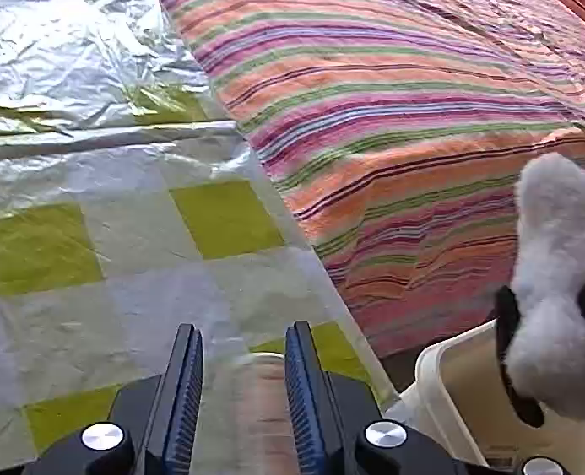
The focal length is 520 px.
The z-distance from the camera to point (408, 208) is 43cm.
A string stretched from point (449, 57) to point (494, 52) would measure 20cm.
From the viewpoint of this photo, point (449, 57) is 63cm away.
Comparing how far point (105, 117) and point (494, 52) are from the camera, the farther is point (494, 52).
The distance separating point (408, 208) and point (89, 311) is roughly 29cm.
